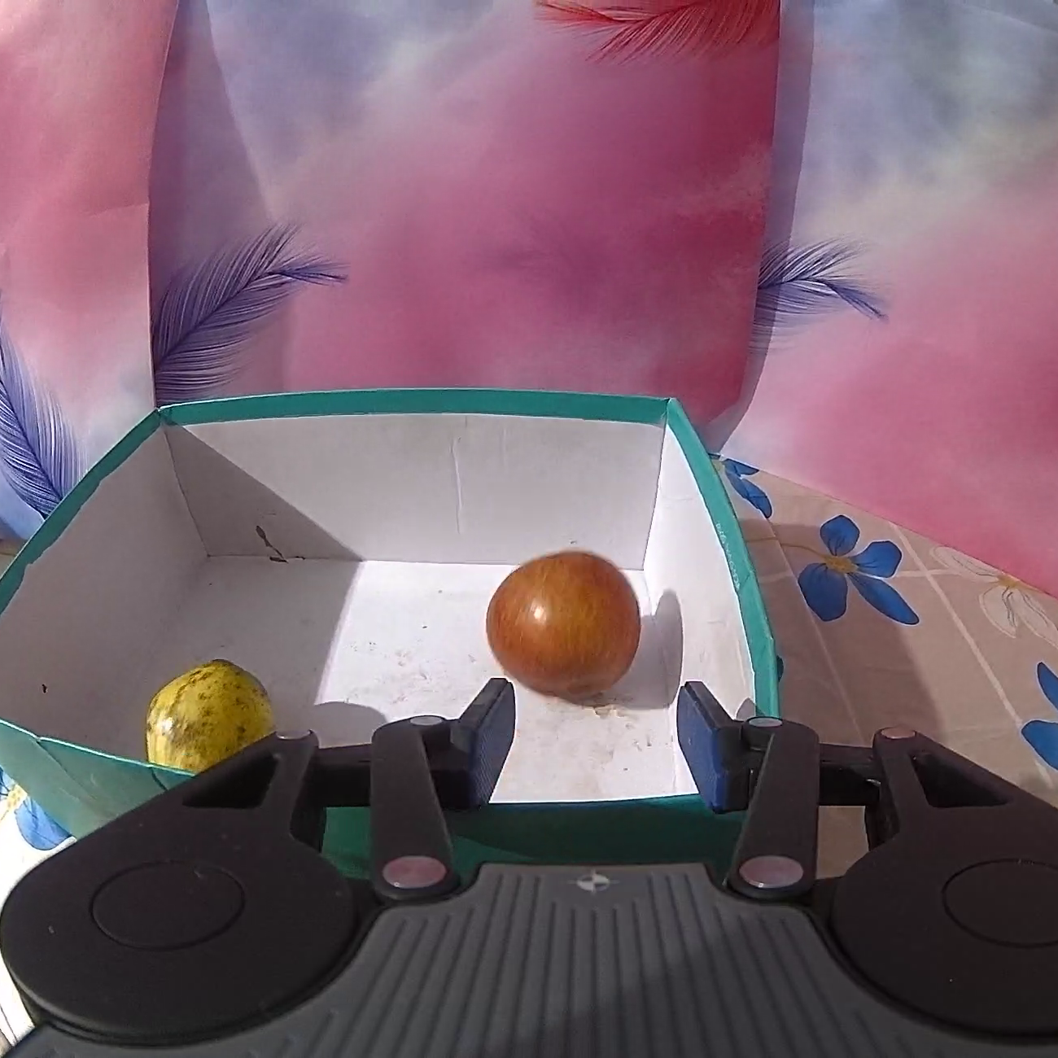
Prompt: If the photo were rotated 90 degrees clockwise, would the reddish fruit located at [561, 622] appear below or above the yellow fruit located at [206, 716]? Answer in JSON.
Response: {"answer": "below"}

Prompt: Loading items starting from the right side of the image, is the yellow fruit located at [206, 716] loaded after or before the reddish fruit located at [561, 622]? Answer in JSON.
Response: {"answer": "after"}

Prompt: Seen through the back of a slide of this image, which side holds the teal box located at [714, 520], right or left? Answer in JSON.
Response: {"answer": "left"}

